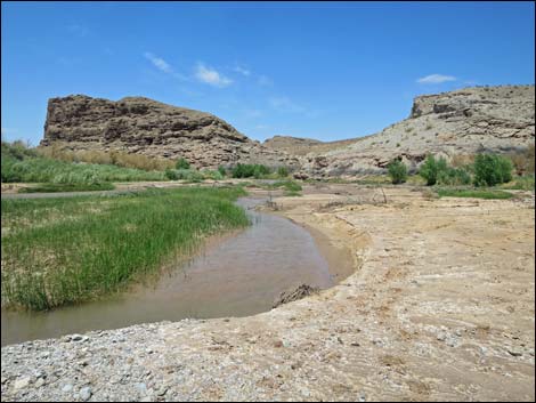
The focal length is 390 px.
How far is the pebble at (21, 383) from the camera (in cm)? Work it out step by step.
Edge pixels: (13, 387), (31, 379)
Actual size ≈ 12.8 cm
Size in pixels = √((31 − 13)² + (387 − 379)²) = 20 px
Distance = focal length × actual size / size in pixels = 390 × 12.8 / 20 = 249.6 cm
